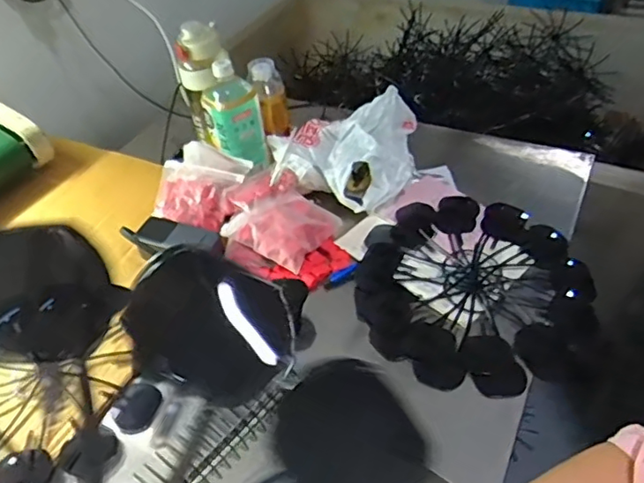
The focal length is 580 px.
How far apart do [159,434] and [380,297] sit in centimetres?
35.5

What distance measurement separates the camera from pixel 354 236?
3.018ft

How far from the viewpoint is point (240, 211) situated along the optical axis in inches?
35.77

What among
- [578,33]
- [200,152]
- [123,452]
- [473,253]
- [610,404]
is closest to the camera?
[123,452]

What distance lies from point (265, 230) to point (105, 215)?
0.289 m

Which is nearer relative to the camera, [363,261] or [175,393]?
[175,393]

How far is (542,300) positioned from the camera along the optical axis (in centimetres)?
78.6

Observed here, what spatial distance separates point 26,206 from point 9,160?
8.2 cm

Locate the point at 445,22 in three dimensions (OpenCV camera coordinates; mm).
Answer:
(376, -665, 1746)

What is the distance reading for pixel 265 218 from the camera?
87.4 centimetres

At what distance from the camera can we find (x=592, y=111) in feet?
5.074

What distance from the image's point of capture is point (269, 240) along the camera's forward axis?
0.851 m

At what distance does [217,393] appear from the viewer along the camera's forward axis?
73.6 centimetres

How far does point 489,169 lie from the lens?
1.096m

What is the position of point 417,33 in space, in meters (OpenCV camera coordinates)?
(0.276, -0.599, 1.660)

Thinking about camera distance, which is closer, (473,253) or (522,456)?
(473,253)

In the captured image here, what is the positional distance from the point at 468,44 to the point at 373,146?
3.145ft

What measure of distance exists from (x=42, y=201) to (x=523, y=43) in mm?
1379

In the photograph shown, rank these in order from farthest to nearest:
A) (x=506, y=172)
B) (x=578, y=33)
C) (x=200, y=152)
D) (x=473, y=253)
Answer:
(x=578, y=33)
(x=506, y=172)
(x=200, y=152)
(x=473, y=253)

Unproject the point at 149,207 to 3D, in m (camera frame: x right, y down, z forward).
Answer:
(-0.282, -0.056, 0.941)

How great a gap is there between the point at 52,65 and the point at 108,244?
50.6 centimetres

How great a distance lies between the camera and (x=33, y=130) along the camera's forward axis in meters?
1.001
